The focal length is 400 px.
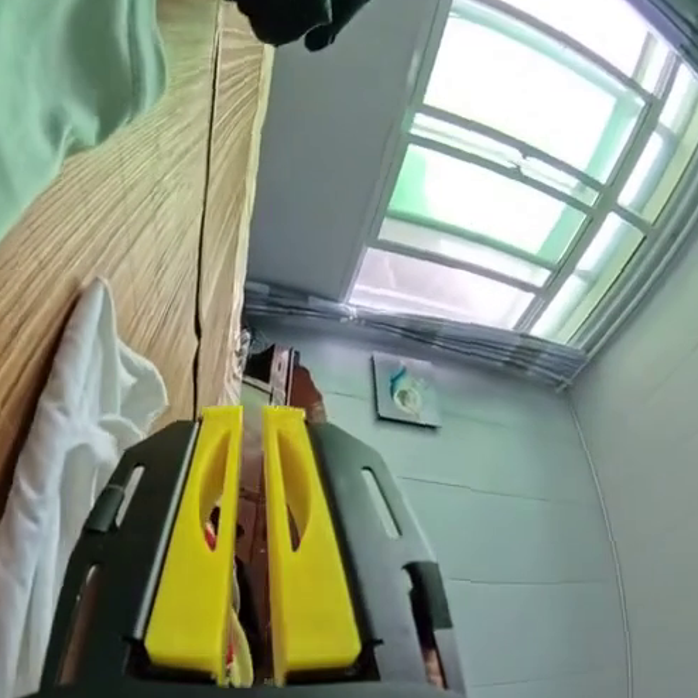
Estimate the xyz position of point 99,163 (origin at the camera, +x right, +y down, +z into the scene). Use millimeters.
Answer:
(-155, -132, 218)

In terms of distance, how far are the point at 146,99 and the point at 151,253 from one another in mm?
211

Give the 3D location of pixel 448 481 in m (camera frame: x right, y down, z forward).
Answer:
(0.682, 0.834, 2.532)

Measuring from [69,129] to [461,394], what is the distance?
3.202m

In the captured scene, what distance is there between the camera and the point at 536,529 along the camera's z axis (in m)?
2.438

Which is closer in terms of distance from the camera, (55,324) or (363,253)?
(55,324)

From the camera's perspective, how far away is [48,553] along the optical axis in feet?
0.452

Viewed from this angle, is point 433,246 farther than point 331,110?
Yes

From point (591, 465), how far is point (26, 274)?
3.743 metres

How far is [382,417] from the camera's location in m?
2.760

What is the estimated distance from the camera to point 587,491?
2.814m

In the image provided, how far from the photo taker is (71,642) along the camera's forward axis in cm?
4.4

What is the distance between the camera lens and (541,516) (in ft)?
8.286

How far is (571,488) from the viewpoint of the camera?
2792 millimetres

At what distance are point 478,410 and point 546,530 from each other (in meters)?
1.029

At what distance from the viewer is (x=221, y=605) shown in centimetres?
5.8

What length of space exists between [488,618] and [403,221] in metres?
2.524

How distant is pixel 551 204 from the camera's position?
8.676 feet

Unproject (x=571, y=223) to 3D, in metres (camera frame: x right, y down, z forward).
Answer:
(1.672, -0.949, 2.754)

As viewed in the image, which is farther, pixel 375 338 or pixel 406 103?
pixel 375 338

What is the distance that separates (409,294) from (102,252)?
3061 millimetres

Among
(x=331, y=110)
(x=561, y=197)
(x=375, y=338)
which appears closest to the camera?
(x=331, y=110)

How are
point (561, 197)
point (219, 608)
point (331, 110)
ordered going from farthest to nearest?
point (561, 197), point (331, 110), point (219, 608)
